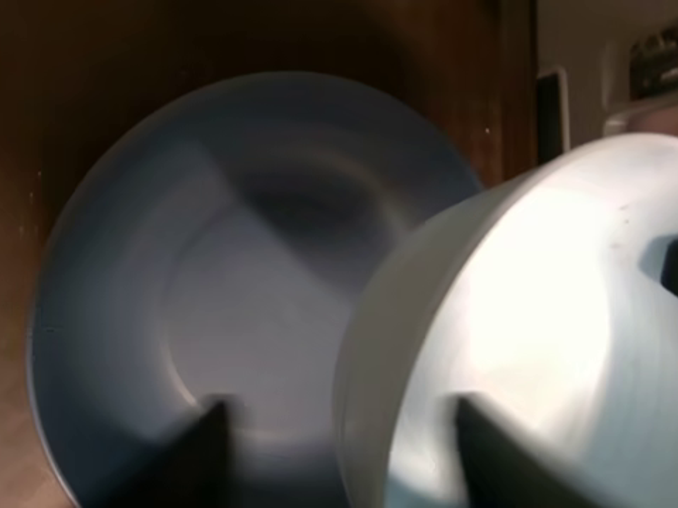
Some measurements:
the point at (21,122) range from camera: 7.0 in
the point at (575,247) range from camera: 5.0 in
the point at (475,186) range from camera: 8.4 in
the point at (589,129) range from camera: 10.0 in
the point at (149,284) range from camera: 7.6 in
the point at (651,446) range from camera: 5.4 in
